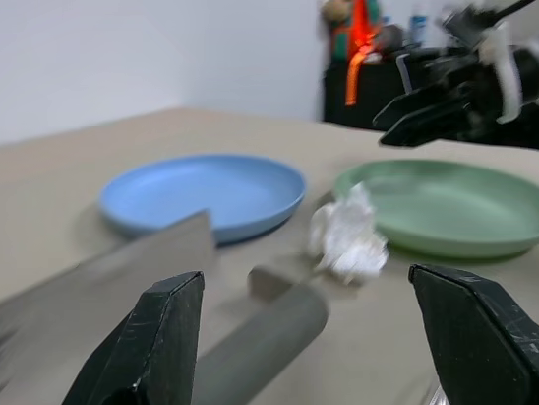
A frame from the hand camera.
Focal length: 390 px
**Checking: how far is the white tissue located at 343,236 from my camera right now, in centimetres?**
28.1 centimetres.

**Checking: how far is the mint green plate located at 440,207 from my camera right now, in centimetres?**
37.5 centimetres.

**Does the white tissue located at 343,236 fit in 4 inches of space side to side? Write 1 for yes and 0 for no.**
1

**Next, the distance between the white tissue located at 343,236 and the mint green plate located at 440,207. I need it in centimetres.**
Looks like 14.9 centimetres.

